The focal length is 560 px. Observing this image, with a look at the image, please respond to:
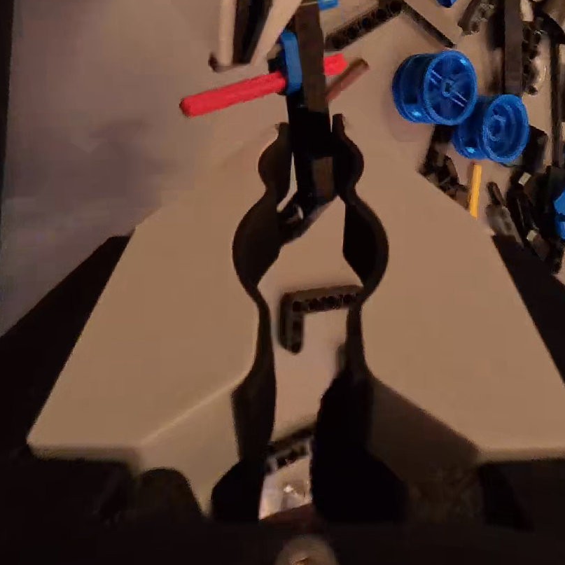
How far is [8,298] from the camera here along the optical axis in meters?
0.182

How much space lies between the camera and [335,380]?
0.833 ft

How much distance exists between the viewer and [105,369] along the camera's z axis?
76mm

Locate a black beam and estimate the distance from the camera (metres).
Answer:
(310, 76), 0.121 metres

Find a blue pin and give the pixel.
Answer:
(325, 0)

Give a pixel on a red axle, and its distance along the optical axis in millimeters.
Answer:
(230,93), 121 millimeters

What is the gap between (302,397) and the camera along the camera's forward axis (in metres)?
0.250

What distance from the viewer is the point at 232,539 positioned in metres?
0.057
